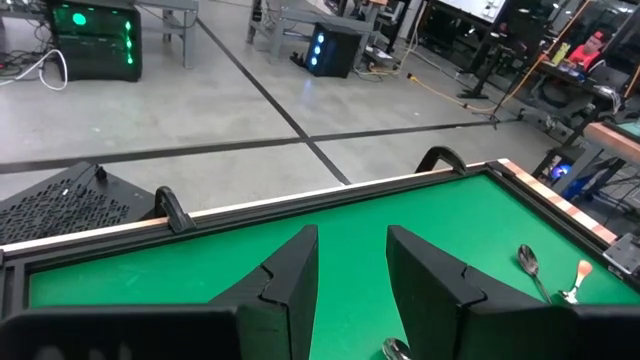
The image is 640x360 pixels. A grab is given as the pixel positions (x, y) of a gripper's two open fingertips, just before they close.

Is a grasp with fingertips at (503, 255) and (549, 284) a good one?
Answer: No

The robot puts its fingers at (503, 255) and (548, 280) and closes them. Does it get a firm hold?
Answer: No

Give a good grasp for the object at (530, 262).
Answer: [[515, 243], [538, 278]]

